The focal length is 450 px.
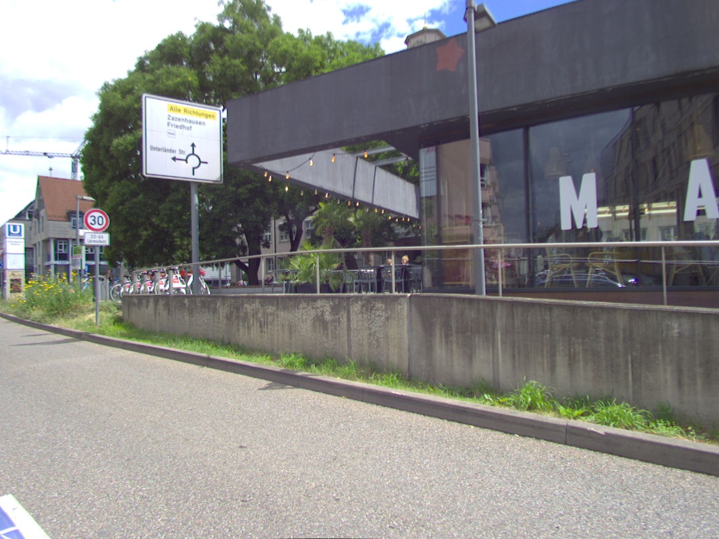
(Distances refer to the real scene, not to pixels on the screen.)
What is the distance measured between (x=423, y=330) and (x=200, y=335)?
17.4 feet

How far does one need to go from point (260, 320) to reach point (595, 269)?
5861mm

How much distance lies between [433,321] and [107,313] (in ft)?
34.4

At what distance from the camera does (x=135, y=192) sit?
23.7 m

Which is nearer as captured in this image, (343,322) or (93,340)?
(343,322)

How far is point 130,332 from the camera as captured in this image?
35.6 feet

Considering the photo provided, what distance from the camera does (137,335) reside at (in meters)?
10.0

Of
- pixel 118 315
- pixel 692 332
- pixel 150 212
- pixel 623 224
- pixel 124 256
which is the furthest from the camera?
pixel 623 224

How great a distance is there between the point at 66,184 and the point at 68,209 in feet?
19.0

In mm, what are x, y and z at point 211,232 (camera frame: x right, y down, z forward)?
(-7668, -1864, 22716)

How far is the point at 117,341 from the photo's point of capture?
349 inches

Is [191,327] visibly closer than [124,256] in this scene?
Yes

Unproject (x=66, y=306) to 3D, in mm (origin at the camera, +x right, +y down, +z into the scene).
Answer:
(-8761, 1073, 12816)

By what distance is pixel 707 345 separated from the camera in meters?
3.81

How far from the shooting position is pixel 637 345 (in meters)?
4.11

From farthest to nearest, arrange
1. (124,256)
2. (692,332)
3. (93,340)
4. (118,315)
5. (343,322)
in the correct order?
(124,256)
(118,315)
(93,340)
(343,322)
(692,332)

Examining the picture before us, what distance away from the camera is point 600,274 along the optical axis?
8594 millimetres

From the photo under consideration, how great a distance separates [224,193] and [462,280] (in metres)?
16.1

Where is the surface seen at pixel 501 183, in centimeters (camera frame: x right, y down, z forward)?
(293, -173, 958)

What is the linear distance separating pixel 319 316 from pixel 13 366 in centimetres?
543

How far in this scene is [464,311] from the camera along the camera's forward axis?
199 inches

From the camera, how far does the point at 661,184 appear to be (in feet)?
42.6
